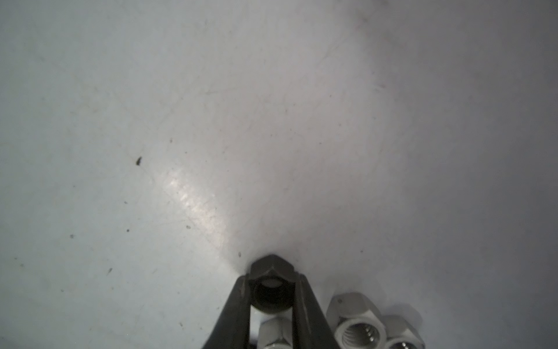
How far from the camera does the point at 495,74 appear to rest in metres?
0.072

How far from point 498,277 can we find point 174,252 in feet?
0.496

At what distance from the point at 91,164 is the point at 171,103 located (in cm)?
4.5

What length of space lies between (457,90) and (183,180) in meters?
0.114

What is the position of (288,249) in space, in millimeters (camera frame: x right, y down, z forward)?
(6, 32, 91)

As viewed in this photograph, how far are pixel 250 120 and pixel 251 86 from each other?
1.2 cm

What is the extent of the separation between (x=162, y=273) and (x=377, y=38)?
0.435ft

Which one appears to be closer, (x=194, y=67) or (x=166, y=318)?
(x=194, y=67)

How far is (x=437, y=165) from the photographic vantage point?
0.080 meters

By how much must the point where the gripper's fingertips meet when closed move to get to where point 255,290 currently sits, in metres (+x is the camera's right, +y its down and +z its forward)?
(-0.009, -0.003, -0.009)

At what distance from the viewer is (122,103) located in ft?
0.257

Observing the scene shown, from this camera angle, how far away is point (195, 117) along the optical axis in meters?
0.079

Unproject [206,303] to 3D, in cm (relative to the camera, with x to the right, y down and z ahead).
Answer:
(-3.4, 6.1, 9.9)

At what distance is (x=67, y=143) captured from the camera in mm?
83

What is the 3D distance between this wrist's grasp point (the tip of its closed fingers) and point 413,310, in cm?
6.8

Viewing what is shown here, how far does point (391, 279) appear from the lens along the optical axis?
9.2 centimetres

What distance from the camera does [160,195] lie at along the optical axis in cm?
8.7

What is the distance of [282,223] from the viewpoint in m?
0.088

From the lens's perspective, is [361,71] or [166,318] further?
[166,318]

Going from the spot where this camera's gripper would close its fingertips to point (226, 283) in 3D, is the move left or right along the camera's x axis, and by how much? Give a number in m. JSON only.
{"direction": "left", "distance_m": 0.024}

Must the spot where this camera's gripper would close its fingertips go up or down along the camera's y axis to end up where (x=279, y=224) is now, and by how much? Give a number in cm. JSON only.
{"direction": "up", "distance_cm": 3.0}

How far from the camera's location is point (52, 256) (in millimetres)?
96

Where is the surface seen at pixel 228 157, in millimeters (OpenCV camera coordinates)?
(-19, -7, 82)

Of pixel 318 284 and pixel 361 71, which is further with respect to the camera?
pixel 318 284

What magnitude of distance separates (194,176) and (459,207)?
114 mm
